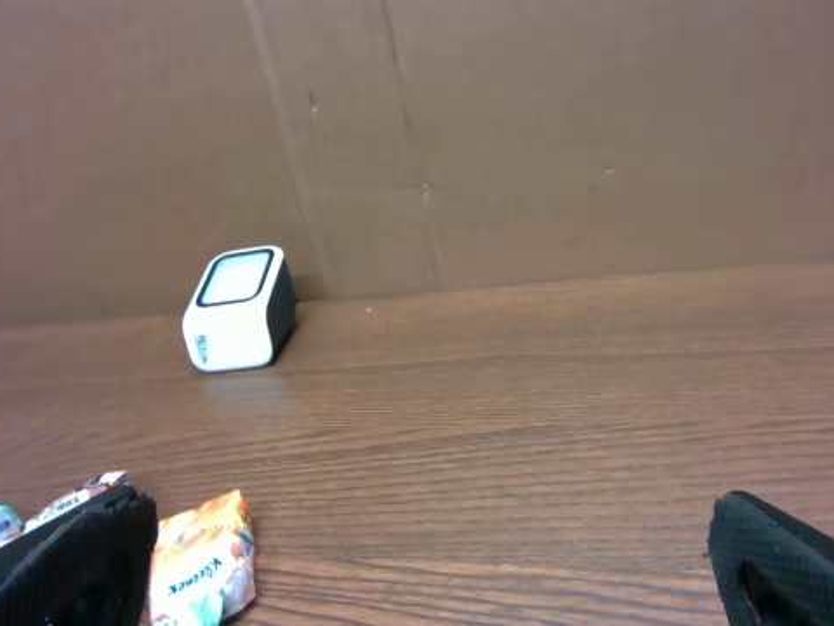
* **the packet at (202, 567) fingertip range:** 261 mm
